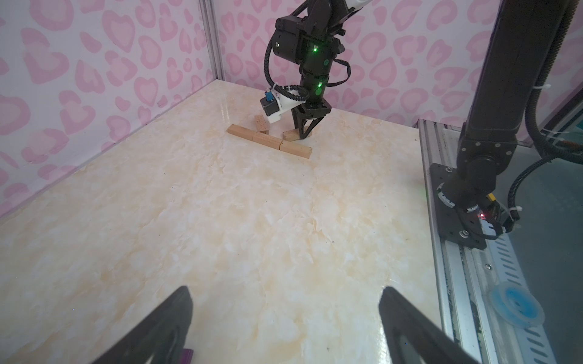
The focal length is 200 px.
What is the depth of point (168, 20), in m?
0.564
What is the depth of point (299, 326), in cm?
27.2
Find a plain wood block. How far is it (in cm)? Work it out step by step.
Pixel: (237, 130)
Endpoints: (228, 127), (253, 135)
Apparent span = sqrt((253 - 228)**2 + (135 - 127)**2) = 26 px
Actual span ~ 7.1 cm
Depth = focal length * actual span / apparent span = 200 * 7.1 / 26 = 54.6 cm
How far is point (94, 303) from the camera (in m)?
0.277
